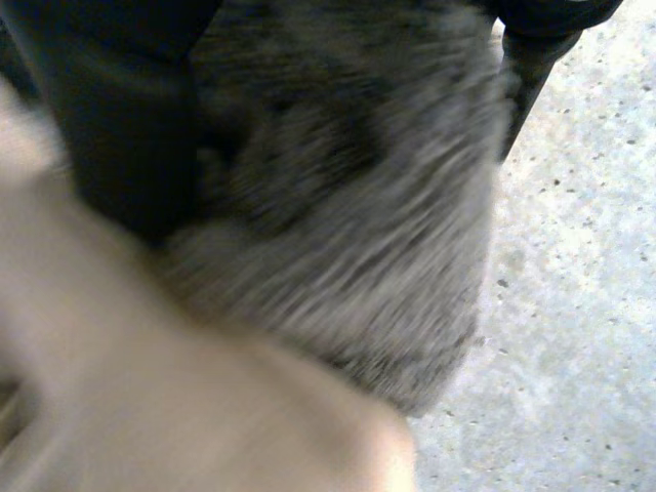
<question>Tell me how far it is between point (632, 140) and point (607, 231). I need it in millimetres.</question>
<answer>119 millimetres</answer>
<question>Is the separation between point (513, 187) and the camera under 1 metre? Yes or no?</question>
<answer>yes</answer>
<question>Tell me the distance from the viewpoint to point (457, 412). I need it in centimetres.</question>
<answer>47.4 centimetres</answer>
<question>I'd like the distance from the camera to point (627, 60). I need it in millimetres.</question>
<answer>506 millimetres</answer>
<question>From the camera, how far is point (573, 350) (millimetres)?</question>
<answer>477 millimetres</answer>
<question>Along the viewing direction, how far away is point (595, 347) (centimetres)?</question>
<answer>47.7 centimetres</answer>
